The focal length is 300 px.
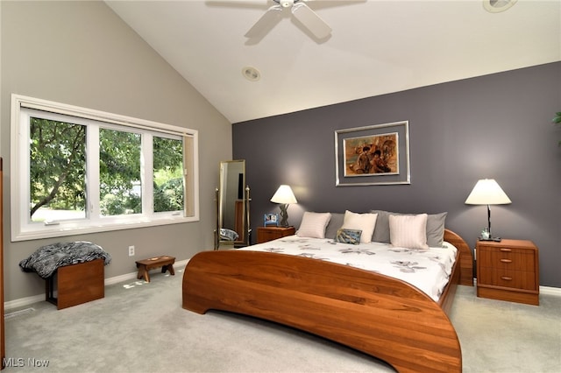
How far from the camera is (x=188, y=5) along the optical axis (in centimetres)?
337

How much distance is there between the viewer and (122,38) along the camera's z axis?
3842 mm

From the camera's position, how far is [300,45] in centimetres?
353

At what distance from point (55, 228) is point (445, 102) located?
4.61m

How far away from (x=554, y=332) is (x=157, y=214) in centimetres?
443

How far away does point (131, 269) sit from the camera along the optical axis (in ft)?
12.8

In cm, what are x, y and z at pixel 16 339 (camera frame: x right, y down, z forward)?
(-198, 115, 229)

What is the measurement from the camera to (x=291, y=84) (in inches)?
165

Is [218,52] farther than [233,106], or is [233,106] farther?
[233,106]

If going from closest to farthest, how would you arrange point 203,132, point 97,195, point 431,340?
1. point 431,340
2. point 97,195
3. point 203,132

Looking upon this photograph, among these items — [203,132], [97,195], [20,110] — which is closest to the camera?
[20,110]

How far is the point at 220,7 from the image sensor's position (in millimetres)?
3291

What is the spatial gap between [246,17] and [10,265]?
346 centimetres

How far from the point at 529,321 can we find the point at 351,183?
234 cm

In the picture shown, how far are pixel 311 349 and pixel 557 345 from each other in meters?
1.67

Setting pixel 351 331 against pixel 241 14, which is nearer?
pixel 351 331

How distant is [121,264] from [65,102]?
1.99 metres

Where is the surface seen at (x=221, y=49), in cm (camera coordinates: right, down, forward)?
(-75, -175, 388)

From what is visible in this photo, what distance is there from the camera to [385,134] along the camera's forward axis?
156 inches

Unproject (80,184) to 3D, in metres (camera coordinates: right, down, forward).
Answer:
(-2.36, -0.03, 3.59)

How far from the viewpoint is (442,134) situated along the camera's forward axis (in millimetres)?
3598

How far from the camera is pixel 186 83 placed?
15.3 feet

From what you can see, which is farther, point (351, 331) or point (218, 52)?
point (218, 52)
